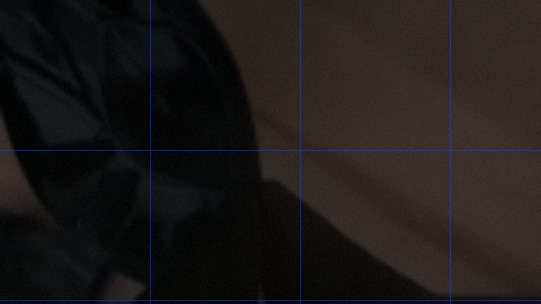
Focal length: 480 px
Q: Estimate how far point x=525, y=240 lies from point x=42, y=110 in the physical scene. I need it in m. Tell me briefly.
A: Just about 0.195 metres.
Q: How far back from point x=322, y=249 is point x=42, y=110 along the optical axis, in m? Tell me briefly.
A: 0.046 metres more distance.
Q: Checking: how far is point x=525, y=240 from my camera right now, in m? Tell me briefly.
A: Estimated at 0.214 metres.
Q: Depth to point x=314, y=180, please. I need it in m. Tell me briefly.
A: Depth: 0.213 metres.
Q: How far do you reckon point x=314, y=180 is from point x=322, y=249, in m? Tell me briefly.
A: Estimated: 0.139 metres.
